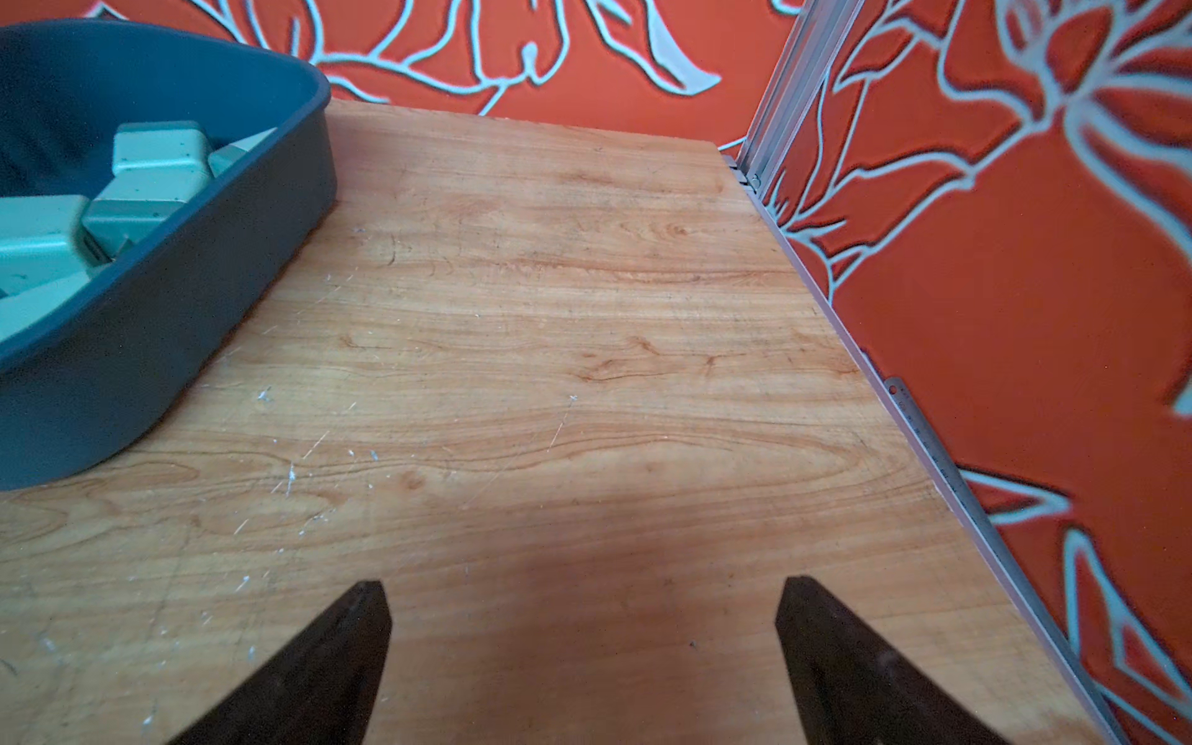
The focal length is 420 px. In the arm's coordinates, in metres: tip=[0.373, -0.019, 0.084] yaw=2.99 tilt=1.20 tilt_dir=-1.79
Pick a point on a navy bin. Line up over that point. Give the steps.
Navy bin: pixel (97, 368)
Where the gripper would land: (551, 658)
Offset right in the picture: about -0.159 m
Offset up in the picture: about 0.063 m
Picture right, in the arm's axes = (cos(yaw), sin(yaw)) = (cos(2.99), sin(2.99)) = (-0.989, 0.151)
Picture up, in the arm's axes = (-sin(yaw), cos(yaw)) = (-0.151, -0.989)
Move = offset right * picture right + offset up * picture up = -0.159 * (-0.989, 0.151) + 0.063 * (-0.151, -0.989) = (0.148, -0.086) m
Target = tip + move = (0.373, -0.019) + (0.148, -0.086) = (0.521, -0.105) m
Length of the move = sqrt(0.148^2 + (-0.086)^2) = 0.171 m
Lined up already (within 0.02 m)? 0.171 >= 0.02, so no
